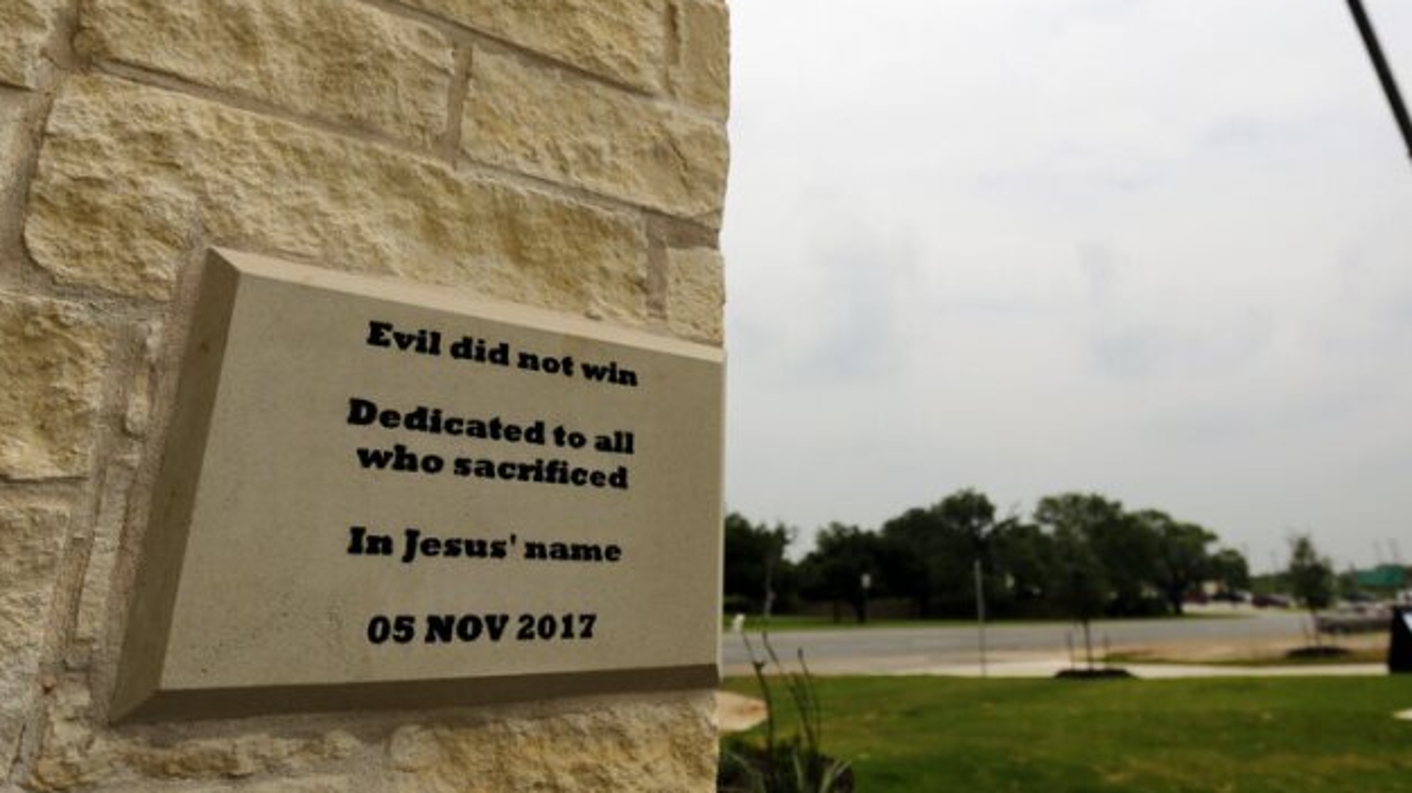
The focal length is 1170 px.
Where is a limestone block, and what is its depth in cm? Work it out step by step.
Position in the image: (301, 204)
Edges: (39, 163), (645, 263)
Size in pixels = √((645 - 39)² + (263 - 163)²) = 614 px
True size ≈ 41.2 cm
Distance from the camera = focal length × true size / size in pixels = 1170 × 41.2 / 614 = 78.5 cm
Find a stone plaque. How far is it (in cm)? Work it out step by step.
Position in the image: (423, 504)
Edges: (152, 513), (717, 495)
Size in pixels = √((717 - 152)² + (513 - 495)²) = 565 px
True size ≈ 37.7 cm
Distance from the camera = focal length × true size / size in pixels = 1170 × 37.7 / 565 = 78.1 cm
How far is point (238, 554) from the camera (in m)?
0.759
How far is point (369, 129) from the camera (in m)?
0.805
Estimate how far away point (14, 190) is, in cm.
75.8
